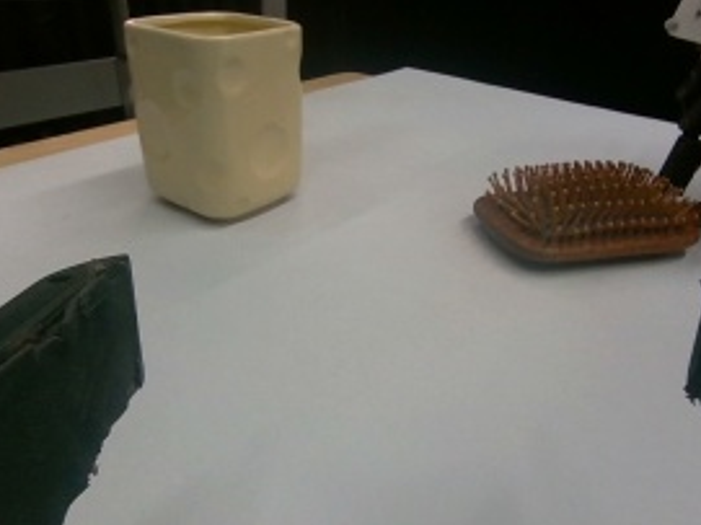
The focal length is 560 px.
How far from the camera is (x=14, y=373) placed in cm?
6.3

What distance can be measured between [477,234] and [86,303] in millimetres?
298

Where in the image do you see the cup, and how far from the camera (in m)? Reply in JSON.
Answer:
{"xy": [215, 112], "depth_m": 0.308}

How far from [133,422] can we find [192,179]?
0.168 meters

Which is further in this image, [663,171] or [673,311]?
[663,171]

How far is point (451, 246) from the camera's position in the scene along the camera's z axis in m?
0.337

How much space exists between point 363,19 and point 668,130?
1.108 metres

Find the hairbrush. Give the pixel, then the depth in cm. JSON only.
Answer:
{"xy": [588, 208], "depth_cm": 31.8}

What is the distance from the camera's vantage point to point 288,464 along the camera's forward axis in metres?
0.195

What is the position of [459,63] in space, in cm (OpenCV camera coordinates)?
(27.1, -49.6, 138.7)

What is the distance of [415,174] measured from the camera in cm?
43.2

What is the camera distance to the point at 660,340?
0.265 meters

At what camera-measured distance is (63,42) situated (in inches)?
72.38

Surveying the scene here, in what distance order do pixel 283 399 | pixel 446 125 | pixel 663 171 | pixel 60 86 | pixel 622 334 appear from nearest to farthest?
pixel 283 399 < pixel 622 334 < pixel 663 171 < pixel 446 125 < pixel 60 86

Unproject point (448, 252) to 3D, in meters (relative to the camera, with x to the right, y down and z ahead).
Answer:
(0.058, -0.006, 0.330)

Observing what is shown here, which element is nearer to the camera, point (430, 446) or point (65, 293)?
point (65, 293)

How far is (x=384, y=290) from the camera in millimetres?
291

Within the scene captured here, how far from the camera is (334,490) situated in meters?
0.187

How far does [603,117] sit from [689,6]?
0.957 ft
